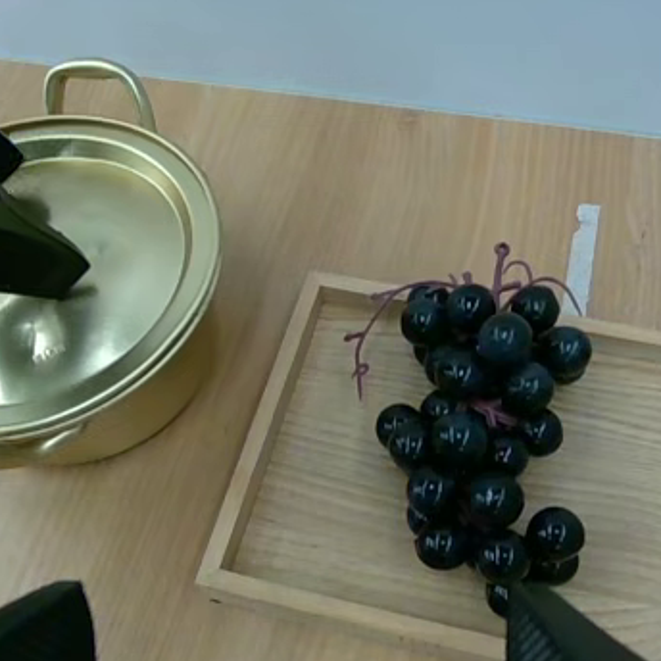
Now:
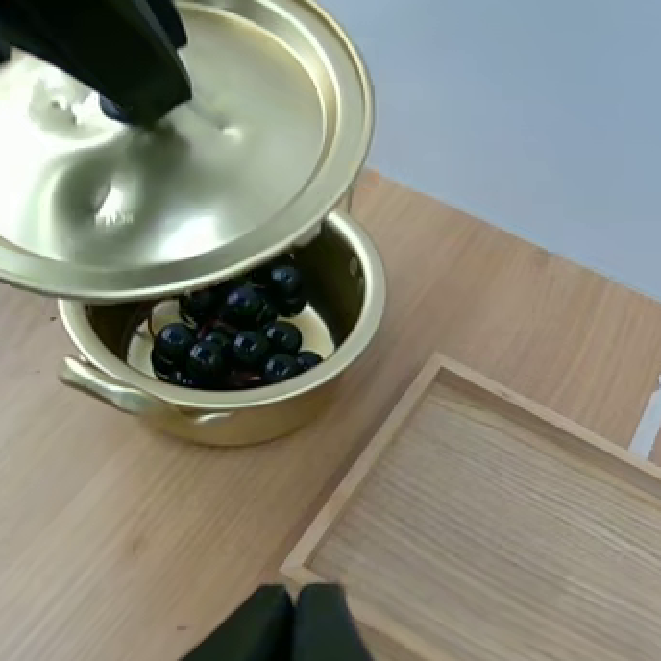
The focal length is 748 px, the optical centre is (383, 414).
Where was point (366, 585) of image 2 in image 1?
[302, 563]
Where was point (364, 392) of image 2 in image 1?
[248, 342]
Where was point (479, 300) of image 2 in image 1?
[351, 192]
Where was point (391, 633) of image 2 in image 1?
[339, 613]
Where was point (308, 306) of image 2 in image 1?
hidden
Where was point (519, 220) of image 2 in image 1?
[371, 83]
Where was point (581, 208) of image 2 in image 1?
[431, 46]
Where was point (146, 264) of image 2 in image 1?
moved
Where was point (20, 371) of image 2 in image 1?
out of view
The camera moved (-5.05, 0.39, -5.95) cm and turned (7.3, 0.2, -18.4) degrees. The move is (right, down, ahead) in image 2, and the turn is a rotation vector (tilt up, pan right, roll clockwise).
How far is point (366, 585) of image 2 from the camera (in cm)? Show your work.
Match in image 1: (302, 563)
Lens distortion: small
Without the rotation = (302, 563) rotated by (-7.3, -0.2, 18.4) degrees = (237, 628)
Disparity in x = 237 - 366 = -129 px
Pixels from centre = 237 - 383 = -146 px
Depth = (focal length * move right - pixels from centre * move ahead) / disparity = (748 * (-5.05) - (-146) * (-5.95)) / (-129) = (-3777.4 - 868.7) / (-129) = -4646.1 / (-129) = 36.0 cm
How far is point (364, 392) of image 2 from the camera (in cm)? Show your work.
Match in image 1: (248, 342)
Lens distortion: small
Without the rotation = (248, 342) rotated by (-7.3, -0.2, 18.4) degrees = (261, 397)
Disparity in x = 261 - 364 = -103 px
Pixels from centre = 261 - 383 = -122 px
Depth = (focal length * move right - pixels from centre * move ahead) / disparity = (748 * (-5.05) - (-122) * (-5.95)) / (-103) = (-3777.4 - 725.9) / (-103) = -4503.3 / (-103) = 43.7 cm
